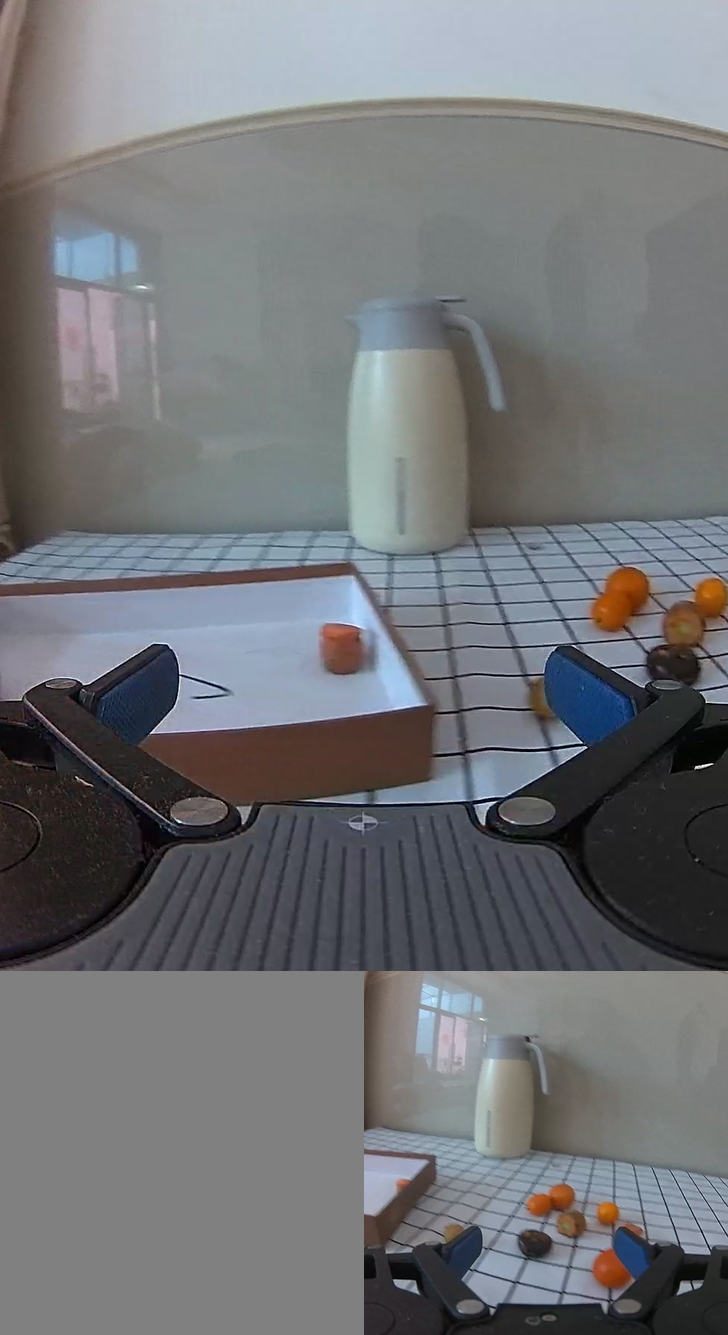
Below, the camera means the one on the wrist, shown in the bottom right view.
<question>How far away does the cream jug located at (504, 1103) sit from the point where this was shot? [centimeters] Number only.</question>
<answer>54.7</answer>
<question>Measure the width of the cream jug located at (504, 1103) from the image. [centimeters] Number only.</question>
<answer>12.9</answer>
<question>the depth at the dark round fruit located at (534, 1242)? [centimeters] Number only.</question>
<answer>28.7</answer>
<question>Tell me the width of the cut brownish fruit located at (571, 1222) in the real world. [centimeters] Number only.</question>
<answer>3.8</answer>
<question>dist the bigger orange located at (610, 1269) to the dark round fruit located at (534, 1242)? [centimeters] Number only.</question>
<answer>8.9</answer>
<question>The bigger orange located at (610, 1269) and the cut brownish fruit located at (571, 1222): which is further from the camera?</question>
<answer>cut brownish fruit</answer>
